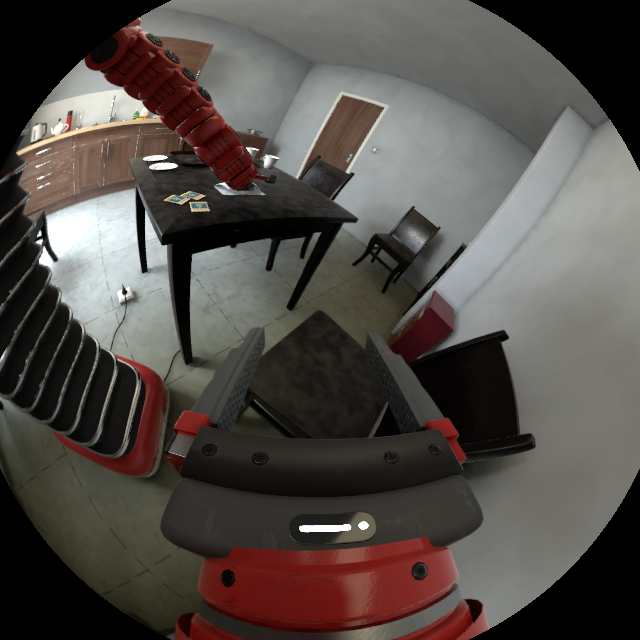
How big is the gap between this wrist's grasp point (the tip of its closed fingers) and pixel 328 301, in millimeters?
1539

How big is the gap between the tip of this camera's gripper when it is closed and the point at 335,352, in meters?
0.60

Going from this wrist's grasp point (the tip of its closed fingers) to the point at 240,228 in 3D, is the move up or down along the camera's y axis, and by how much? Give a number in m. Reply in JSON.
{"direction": "up", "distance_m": 0.266}

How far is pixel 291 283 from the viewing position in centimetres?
164.0

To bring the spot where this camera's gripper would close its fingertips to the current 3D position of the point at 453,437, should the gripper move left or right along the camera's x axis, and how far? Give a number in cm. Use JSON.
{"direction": "right", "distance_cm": 5.7}

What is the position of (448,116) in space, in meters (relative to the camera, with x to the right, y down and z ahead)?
(1.582, -2.505, 1.390)

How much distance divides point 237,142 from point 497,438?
29.68 inches

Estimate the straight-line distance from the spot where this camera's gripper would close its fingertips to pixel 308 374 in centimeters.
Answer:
50.7

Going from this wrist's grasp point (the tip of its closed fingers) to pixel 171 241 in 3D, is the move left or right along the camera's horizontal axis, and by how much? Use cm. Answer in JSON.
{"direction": "left", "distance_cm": 33.2}

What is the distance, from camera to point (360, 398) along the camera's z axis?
672mm

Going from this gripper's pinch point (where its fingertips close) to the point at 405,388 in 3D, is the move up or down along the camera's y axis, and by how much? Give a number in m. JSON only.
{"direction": "down", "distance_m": 0.019}

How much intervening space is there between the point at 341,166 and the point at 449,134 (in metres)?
1.64

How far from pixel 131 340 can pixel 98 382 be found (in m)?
0.54

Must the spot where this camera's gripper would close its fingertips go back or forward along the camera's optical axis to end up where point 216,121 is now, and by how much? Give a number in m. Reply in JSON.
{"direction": "forward", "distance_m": 0.059}

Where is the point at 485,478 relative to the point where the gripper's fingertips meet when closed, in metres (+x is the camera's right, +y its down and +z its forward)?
(0.377, 0.342, 0.110)

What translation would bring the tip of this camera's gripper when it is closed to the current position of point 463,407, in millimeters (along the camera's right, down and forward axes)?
(355, 199, 240)

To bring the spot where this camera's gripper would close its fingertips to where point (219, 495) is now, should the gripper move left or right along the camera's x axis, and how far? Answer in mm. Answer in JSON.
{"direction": "left", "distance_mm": 20}

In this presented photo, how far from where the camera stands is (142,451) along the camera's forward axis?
0.42m

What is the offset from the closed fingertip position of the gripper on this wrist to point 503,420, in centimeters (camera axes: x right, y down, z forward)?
(38.3, 19.2, 12.0)

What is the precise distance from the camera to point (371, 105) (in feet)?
6.05
